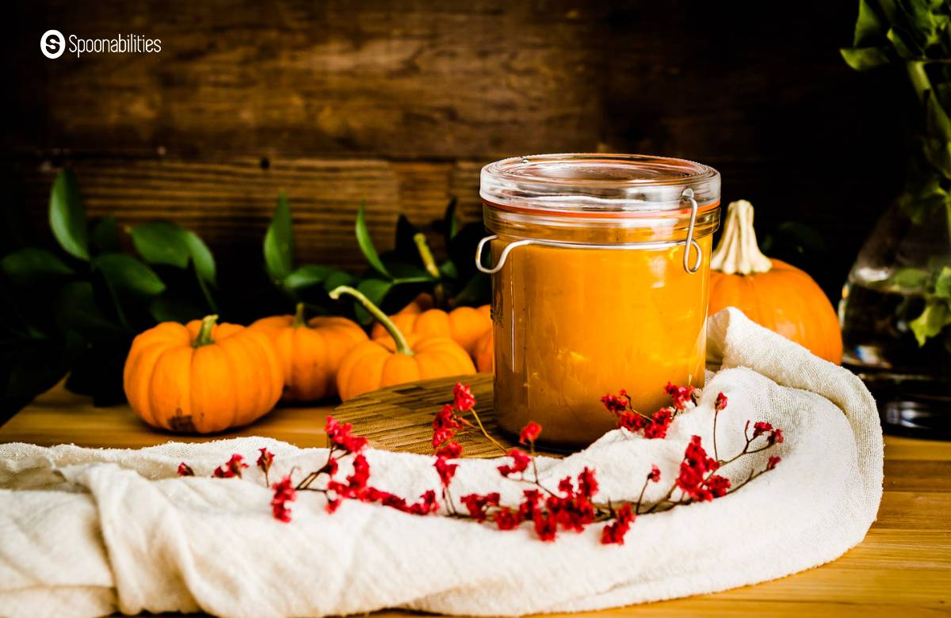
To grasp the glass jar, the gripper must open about 4.0 in.
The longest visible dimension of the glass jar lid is 4.1 in.
